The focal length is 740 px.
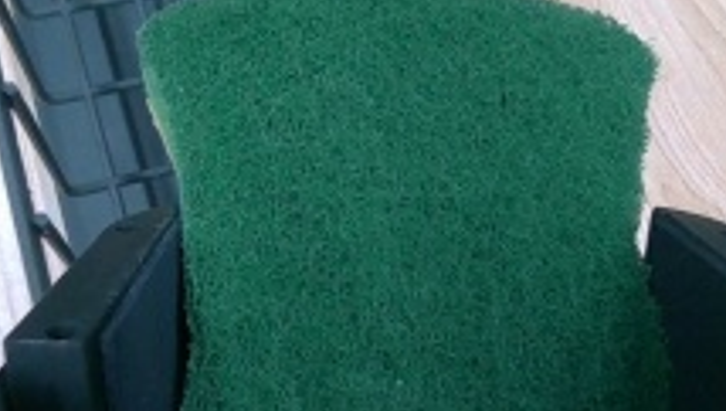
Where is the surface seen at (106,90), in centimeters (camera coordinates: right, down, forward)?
(-7.7, -3.5, 22.4)

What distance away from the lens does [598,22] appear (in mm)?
95

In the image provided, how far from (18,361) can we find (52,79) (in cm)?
18.5

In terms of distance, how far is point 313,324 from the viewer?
0.080 m

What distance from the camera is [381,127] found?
8.7 centimetres

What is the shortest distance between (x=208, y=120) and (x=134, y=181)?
135 millimetres

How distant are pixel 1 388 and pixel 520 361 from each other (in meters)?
0.052

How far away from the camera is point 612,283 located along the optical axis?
0.278 feet

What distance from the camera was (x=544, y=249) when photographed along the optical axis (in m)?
0.084

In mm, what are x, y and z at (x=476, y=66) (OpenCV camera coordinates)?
(14, -17, 90)

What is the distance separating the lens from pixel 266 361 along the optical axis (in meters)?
0.079

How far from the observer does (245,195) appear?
0.085m

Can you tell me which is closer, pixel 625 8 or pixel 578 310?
pixel 578 310

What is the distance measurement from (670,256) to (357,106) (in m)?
0.041

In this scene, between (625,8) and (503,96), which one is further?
(625,8)

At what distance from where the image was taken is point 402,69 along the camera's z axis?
9.0 cm

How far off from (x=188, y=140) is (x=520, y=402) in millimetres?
49

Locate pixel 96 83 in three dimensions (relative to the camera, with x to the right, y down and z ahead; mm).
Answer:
(-82, -38, 228)

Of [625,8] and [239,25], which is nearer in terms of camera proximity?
[239,25]

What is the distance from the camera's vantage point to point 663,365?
86 mm

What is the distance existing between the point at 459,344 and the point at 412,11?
41 millimetres
